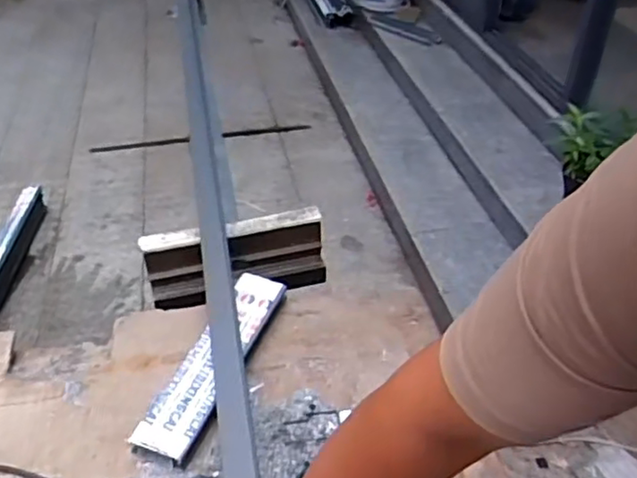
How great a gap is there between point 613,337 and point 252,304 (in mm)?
747

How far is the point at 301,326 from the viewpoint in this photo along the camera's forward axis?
3.409ft

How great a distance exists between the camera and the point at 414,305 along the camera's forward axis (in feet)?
3.609

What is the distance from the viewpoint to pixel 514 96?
2801mm

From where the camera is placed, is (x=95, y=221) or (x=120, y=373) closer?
(x=120, y=373)

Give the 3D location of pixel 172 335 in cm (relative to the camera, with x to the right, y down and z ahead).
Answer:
(-22.5, 14.9, 100.5)

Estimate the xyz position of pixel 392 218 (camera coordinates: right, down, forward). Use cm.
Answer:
(28.2, -7.8, 246.7)

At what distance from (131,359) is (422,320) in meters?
0.459

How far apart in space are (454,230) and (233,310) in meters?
1.408

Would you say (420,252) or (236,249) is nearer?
(236,249)

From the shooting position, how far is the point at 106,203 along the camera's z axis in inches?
102.36

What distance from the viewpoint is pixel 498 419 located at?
40.0 centimetres

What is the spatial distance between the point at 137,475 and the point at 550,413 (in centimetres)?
60.6

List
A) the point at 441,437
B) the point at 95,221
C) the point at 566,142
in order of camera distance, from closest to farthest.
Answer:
1. the point at 441,437
2. the point at 566,142
3. the point at 95,221

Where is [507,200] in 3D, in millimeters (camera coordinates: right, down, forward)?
(672, -136, 2277)

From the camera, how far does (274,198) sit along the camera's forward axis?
2.711 meters

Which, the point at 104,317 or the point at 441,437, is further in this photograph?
the point at 104,317

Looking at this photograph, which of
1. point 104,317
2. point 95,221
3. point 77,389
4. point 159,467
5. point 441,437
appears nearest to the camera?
point 441,437

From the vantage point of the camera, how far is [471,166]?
101.26 inches

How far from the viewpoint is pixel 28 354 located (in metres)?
1.026

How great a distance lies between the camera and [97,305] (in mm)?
2076

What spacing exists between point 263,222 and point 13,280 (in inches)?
52.86

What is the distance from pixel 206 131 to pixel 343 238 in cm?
136.5
